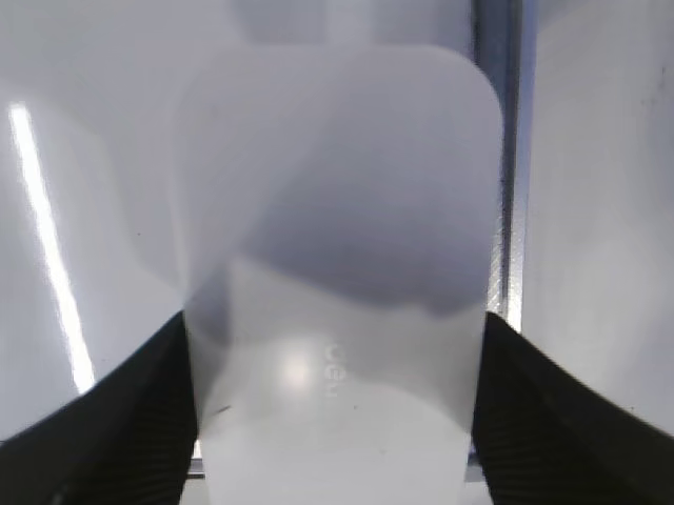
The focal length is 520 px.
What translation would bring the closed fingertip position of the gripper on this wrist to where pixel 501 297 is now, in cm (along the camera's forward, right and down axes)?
(7.4, 6.2, -0.1)

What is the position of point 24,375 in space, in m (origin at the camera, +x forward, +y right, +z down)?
(0.224, -0.135, 0.061)

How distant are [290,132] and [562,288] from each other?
15.6cm

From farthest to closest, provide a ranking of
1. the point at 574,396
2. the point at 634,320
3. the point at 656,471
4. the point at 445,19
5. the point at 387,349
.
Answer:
the point at 634,320 > the point at 445,19 > the point at 387,349 > the point at 574,396 > the point at 656,471

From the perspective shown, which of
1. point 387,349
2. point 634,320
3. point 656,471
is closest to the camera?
point 656,471

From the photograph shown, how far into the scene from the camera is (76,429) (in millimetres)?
73

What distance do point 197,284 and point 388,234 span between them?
0.123 feet

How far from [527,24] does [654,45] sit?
0.047m

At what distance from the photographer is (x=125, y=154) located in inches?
7.39

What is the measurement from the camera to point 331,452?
0.111m

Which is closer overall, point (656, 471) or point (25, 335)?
point (656, 471)

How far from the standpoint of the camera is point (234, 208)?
9.4 cm

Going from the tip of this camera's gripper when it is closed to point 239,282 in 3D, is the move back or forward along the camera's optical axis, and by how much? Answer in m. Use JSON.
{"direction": "back", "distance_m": 0.023}

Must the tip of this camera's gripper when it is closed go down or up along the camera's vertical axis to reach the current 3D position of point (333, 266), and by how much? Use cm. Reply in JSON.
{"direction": "up", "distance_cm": 1.9}

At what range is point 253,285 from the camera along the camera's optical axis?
98 mm

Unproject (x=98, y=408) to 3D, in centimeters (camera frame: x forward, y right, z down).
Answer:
(7.8, -3.6, 2.6)

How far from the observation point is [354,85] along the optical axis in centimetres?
8.9

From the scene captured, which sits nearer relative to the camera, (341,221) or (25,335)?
(341,221)

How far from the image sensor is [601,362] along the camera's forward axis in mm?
217

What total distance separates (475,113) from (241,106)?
0.041 m

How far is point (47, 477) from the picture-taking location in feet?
0.201

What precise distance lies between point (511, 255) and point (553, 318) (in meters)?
0.040

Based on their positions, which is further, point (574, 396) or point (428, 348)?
point (428, 348)

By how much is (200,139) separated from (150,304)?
0.137 meters

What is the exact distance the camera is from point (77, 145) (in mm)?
187

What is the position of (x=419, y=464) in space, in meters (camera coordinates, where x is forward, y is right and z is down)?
(0.113, 0.017, 0.050)

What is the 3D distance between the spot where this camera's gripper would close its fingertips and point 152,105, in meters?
0.112
